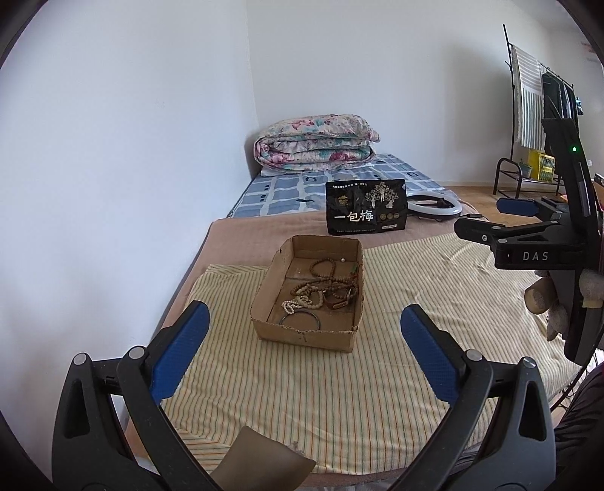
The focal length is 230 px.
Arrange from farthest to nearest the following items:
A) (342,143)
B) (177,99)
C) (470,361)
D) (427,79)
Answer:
1. (427,79)
2. (342,143)
3. (177,99)
4. (470,361)

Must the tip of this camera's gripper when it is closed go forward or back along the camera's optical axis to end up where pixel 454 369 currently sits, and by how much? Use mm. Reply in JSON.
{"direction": "back", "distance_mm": 69}

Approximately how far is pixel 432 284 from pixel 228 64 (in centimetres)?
126.3

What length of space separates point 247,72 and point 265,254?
1411 millimetres

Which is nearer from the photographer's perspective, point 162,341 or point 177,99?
point 162,341

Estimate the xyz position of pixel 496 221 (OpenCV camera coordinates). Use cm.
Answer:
(139.7, -11.7, 124.2)

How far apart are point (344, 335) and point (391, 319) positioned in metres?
0.12

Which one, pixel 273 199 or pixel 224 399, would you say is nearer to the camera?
pixel 224 399

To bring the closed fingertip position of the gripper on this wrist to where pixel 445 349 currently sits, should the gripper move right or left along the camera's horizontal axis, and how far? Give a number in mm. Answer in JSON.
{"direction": "right", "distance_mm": 57}

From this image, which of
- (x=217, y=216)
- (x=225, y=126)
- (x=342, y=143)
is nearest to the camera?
(x=217, y=216)

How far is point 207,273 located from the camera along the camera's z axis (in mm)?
539

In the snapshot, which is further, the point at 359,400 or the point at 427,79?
the point at 427,79

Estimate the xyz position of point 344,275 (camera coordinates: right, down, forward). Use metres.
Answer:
(0.090, 0.080, 0.497)

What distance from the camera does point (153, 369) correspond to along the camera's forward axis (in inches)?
2.46

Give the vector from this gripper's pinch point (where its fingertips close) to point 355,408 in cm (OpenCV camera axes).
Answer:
(7.3, 20.1, 12.1)

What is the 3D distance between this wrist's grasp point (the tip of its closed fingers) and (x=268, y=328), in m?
0.24

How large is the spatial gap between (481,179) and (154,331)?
2.68 m

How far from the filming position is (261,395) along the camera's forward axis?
11.13 inches

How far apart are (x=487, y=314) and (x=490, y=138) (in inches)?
87.67

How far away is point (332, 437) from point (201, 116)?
0.91m

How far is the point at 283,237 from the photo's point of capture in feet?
2.21

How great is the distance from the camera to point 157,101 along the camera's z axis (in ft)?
1.38

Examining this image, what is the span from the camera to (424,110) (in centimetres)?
153.1

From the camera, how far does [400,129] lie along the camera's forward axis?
163.4cm

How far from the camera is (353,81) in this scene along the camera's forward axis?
144.8 cm

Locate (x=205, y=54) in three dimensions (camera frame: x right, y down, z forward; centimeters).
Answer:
(-37.8, -71.2, 63.3)

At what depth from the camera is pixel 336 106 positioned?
1562mm
